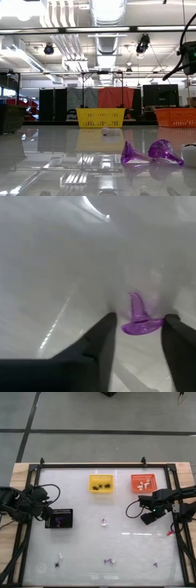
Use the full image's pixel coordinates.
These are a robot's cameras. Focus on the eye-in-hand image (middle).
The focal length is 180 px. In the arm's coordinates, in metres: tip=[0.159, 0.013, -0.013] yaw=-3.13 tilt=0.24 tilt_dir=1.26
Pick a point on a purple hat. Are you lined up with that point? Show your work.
Purple hat: at (138, 317)
Going straight down, the gripper lands at: (142, 323)
Offset right in the image ≈ -0.002 m
Offset up in the image ≈ 0.008 m
Image right, in the arm's axes = (cos(yaw), sin(yaw)) = (cos(-3.13), sin(-3.13)) = (-1.000, -0.012)
Image up, in the arm's axes = (-sin(yaw), cos(yaw)) = (0.012, -1.000)
Move = offset right × image right + offset up × image up = -0.002 × (-1.000, -0.012) + 0.008 × (0.012, -1.000) = (0.002, -0.008) m
Goal = tip + move = (0.159, 0.013) + (0.002, -0.008) = (0.161, 0.005) m
Length of the move = √(0.002² + (-0.008)²) = 0.008 m
Lined up (within 0.02 m)? 0.008 < 0.02, so yes
